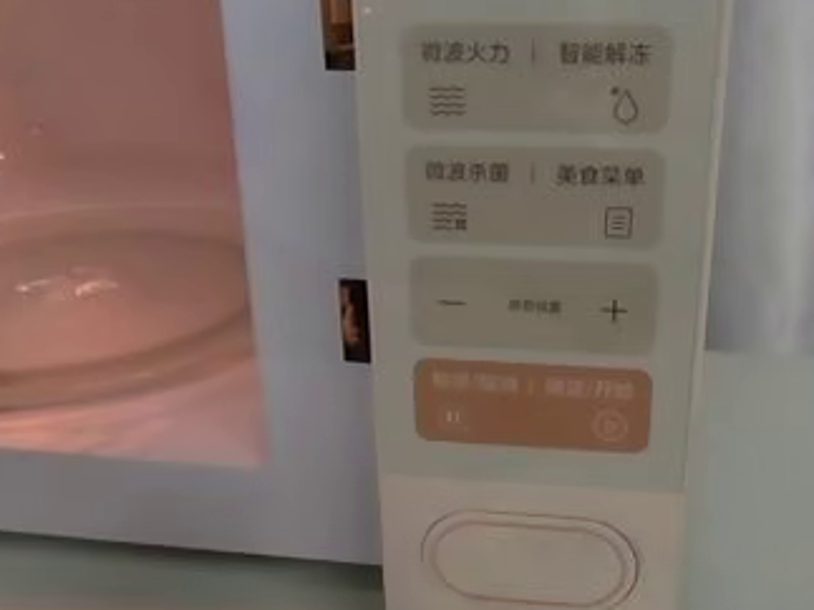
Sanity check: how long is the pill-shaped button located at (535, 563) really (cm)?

I make the pill-shaped button located at (535, 563) about 5.6 cm.

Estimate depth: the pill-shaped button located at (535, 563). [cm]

26.5 cm from the camera.

